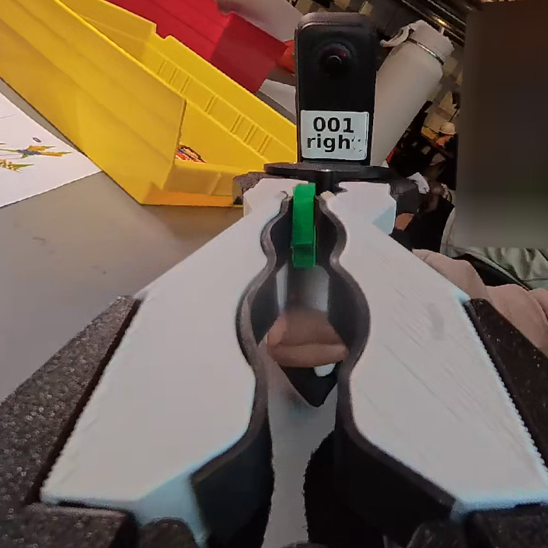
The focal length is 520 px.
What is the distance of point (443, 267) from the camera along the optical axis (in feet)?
1.23

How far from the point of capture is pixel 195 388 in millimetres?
80

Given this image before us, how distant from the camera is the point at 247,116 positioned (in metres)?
0.61

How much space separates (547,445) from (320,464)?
239 mm

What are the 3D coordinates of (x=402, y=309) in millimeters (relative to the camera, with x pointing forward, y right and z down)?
(93, 24, 6)

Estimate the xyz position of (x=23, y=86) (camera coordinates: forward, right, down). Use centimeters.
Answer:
(51.4, -23.7, -18.1)

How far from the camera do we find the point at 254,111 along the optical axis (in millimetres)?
607

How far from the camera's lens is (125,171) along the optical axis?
455 mm

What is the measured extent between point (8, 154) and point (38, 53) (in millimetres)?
140

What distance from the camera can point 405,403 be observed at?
0.248ft

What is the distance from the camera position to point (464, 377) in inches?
3.12

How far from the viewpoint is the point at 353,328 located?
0.10 metres

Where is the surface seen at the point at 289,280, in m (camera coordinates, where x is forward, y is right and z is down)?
(0.241, 0.008, 0.003)

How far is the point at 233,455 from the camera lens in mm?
70
